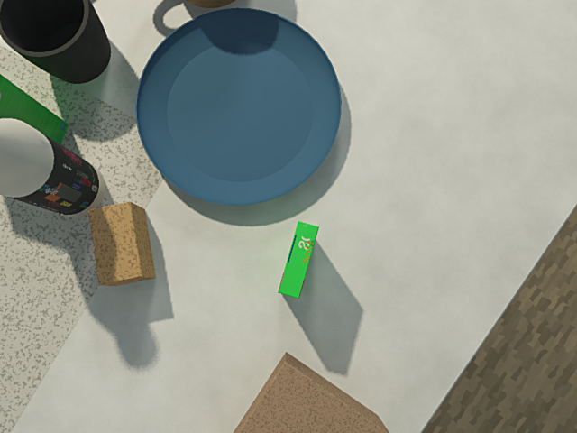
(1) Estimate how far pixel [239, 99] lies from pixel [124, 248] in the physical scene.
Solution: 17.5cm
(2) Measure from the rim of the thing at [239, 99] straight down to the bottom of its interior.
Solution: 1.7cm
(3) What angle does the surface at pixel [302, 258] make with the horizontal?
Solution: 0°
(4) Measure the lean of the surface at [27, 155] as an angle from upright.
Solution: 22°
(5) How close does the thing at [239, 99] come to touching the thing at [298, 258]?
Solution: 3.3cm
